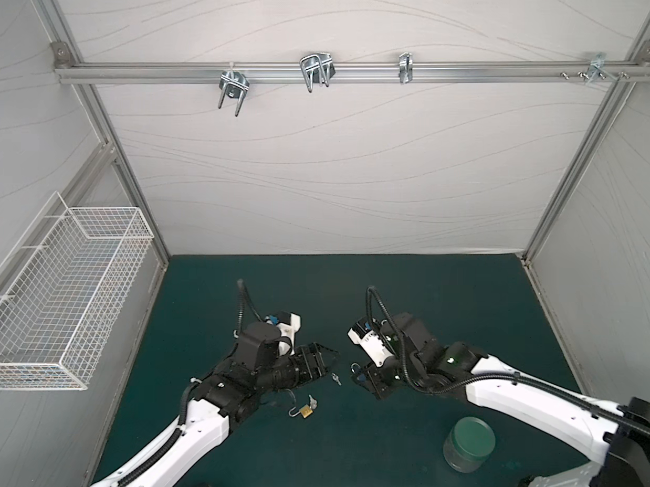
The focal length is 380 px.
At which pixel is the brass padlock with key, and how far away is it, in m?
(305, 411), 0.904 m
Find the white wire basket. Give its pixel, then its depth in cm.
(45, 323), 69.1 cm
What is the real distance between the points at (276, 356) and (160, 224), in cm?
75.1
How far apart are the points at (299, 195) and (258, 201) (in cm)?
12.2
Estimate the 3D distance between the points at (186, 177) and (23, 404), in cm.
64.1
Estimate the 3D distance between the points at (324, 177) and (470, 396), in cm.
70.9
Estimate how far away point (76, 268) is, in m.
0.770
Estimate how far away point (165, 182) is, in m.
1.052
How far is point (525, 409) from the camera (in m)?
0.507
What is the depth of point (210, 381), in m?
0.590
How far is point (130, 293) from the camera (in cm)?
73.3
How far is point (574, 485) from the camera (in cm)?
54.2
